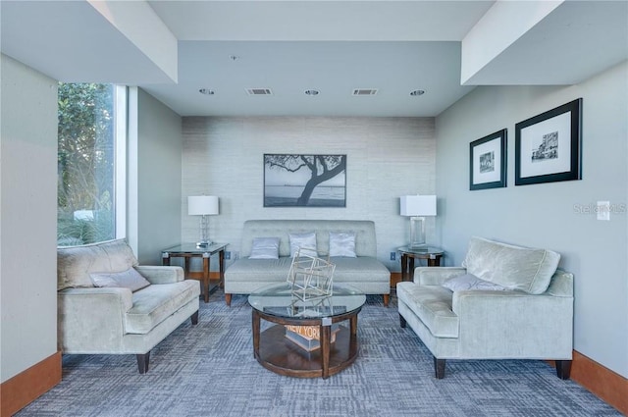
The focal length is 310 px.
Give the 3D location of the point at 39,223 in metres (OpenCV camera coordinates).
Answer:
(-1.81, 0.10, 2.04)

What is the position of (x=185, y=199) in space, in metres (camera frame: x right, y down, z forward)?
(-2.04, -0.14, 4.94)

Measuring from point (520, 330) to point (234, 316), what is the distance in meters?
2.73

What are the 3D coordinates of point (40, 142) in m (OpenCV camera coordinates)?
(-1.81, -0.44, 2.05)

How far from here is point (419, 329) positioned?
2539 millimetres

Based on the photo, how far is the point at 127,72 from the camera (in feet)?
6.70

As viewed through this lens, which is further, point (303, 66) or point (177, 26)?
point (303, 66)

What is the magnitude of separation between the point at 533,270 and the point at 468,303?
57 cm

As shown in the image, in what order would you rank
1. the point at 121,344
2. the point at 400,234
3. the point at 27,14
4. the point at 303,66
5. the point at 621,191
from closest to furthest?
the point at 27,14, the point at 621,191, the point at 121,344, the point at 303,66, the point at 400,234

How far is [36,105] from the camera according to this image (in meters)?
2.02

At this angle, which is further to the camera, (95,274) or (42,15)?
(95,274)

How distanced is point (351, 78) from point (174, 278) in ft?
9.18

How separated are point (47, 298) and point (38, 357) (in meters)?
0.37

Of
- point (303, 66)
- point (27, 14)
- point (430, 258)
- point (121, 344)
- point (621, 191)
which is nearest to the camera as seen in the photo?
point (27, 14)

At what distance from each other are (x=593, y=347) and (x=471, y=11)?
2341 millimetres

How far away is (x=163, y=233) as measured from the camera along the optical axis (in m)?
4.30

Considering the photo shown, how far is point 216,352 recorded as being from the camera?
8.68ft

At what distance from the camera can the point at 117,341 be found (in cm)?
227

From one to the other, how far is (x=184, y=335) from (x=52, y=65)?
2.40 m

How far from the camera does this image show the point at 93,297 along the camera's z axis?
228 centimetres

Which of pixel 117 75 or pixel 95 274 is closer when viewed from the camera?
pixel 117 75

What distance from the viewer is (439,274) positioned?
3062 mm

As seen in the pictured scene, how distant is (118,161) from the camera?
12.0 ft
